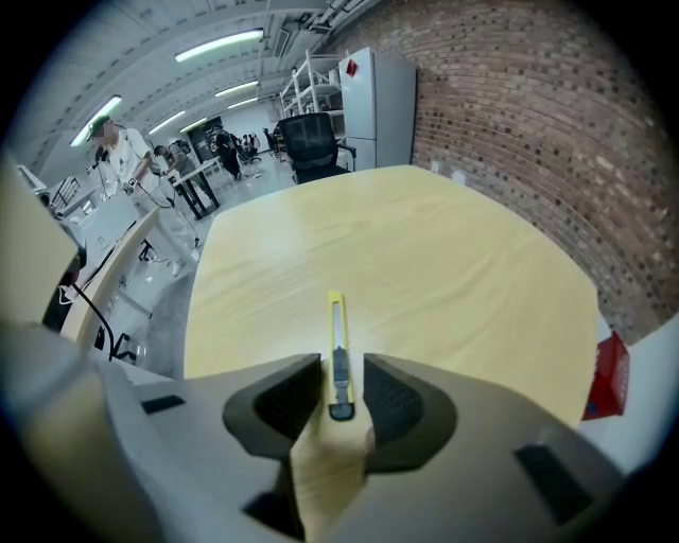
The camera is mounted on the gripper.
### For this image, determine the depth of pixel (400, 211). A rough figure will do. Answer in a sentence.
The depth is 24 cm.

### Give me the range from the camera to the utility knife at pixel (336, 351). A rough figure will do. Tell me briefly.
Maybe 11 cm.

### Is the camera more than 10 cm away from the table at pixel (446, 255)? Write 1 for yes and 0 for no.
1

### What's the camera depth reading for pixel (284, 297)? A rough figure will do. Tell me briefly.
Approximately 15 cm.

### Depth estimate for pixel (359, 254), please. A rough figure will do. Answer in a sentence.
I'd estimate 18 cm.

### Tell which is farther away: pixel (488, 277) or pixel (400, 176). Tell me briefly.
Probably pixel (400, 176).

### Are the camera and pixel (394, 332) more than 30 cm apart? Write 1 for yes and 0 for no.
0

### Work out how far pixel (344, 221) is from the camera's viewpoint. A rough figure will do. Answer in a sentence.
It's 23 cm away.

